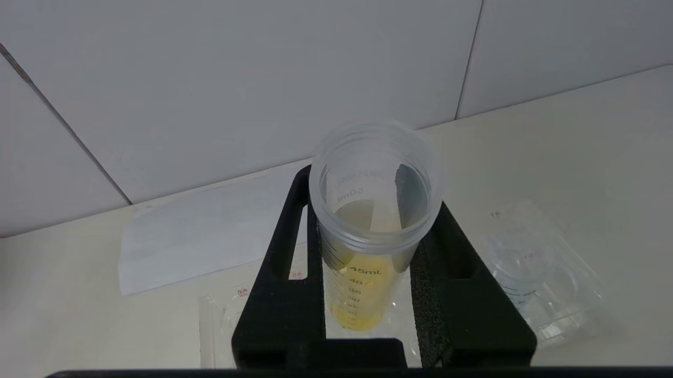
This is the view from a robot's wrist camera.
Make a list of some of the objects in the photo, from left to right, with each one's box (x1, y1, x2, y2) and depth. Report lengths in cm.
- white paper sheet: [118, 166, 300, 295], 33.3 cm
- clear plastic bag: [198, 243, 421, 369], 28.1 cm
- clear plastic bag: [482, 202, 605, 349], 27.1 cm

